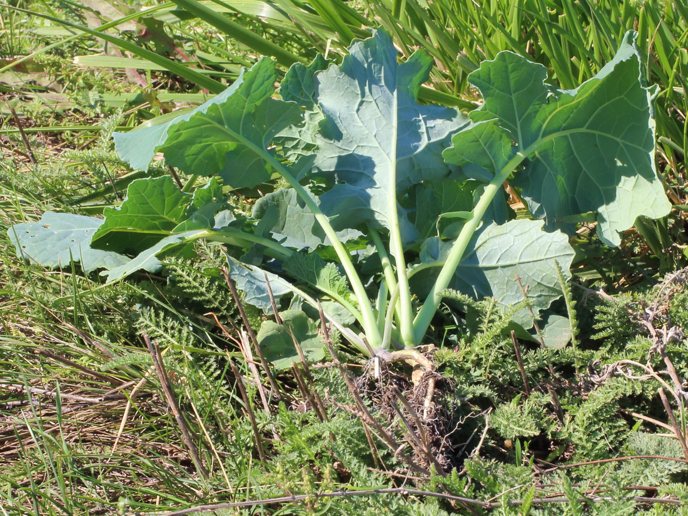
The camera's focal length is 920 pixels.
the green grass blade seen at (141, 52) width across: 8 millimeters
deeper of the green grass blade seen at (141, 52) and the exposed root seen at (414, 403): The green grass blade
